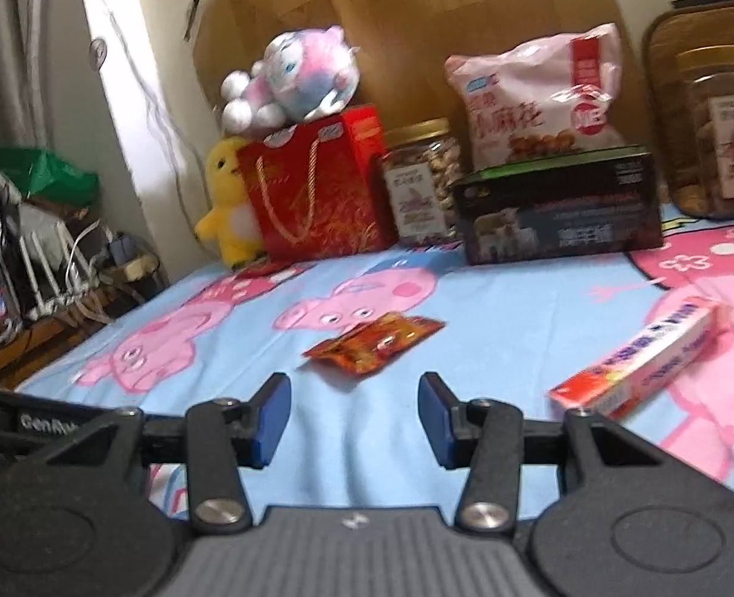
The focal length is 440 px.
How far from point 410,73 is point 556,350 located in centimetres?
51.4

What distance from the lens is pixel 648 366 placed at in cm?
18.8

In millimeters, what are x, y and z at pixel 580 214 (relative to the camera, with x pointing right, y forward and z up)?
(196, 374, 75)

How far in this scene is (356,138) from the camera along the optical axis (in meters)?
0.570

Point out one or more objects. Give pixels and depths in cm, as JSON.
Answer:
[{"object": "cluttered side table", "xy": [33, 263], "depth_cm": 73.7}, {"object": "pink plush toy", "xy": [292, 76], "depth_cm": 57.5}]

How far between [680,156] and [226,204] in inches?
27.62

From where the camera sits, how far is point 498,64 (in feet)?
1.670

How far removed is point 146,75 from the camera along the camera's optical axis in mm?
839

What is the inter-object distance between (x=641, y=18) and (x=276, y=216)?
0.611 metres

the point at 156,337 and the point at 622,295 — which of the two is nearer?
the point at 622,295

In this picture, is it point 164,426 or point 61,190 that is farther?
point 61,190

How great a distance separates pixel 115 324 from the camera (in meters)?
0.653

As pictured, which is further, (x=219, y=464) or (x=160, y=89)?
(x=160, y=89)

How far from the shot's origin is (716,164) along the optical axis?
329 mm

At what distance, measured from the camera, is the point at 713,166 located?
1.091 feet

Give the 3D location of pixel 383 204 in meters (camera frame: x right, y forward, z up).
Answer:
(0.023, 0.618, 0.131)

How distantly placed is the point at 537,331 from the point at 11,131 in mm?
1479

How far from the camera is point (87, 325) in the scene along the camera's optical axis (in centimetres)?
76.4
